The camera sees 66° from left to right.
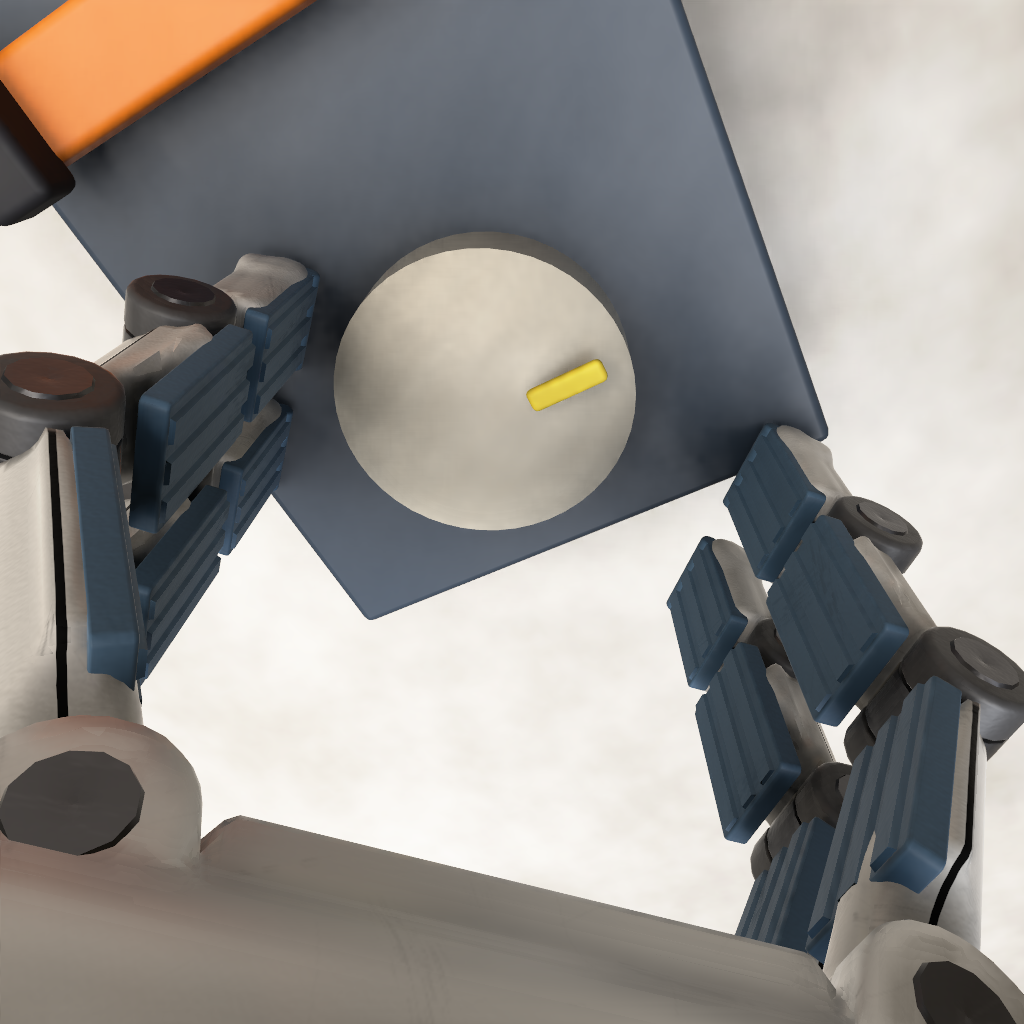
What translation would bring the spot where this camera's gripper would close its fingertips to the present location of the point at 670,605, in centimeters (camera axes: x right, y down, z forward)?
(3.6, 2.5, 2.6)

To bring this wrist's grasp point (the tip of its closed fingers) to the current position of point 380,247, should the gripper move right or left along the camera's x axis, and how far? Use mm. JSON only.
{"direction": "left", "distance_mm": 23}

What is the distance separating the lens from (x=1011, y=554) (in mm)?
220

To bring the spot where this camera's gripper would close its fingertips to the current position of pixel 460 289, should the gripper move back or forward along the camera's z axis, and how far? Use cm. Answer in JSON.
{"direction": "back", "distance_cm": 2.2}

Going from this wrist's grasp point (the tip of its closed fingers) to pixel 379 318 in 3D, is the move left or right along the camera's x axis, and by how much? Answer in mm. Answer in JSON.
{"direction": "left", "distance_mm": 21}

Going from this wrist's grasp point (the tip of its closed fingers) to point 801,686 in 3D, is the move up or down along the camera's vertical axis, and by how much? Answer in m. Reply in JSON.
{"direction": "down", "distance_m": 0.031}

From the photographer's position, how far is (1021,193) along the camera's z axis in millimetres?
173

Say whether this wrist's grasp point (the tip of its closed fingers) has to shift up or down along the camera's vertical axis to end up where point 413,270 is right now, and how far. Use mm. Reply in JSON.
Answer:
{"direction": "up", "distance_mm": 35}

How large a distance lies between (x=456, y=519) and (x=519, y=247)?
5.1 centimetres

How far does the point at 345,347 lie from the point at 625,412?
50mm

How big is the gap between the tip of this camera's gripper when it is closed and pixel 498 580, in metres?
0.088

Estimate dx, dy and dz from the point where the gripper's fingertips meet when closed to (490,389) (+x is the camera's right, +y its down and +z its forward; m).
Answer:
(-0.003, -0.015, -0.019)

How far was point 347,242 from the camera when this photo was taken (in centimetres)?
14.0

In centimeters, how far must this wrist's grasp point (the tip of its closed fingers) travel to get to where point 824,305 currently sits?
9.5

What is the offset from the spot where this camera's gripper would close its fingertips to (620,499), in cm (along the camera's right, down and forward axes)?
(2.3, 0.2, 1.6)

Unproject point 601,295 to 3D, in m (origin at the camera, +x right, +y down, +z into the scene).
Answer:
(0.016, -0.038, 0.137)

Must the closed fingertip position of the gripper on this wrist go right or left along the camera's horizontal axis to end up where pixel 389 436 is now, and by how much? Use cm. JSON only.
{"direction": "left", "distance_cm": 2.1}

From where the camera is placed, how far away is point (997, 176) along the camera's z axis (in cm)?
17.1

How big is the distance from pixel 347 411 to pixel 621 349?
1.94 inches

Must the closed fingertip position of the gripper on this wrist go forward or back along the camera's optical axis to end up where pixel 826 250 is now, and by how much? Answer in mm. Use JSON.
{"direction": "forward", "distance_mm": 32}
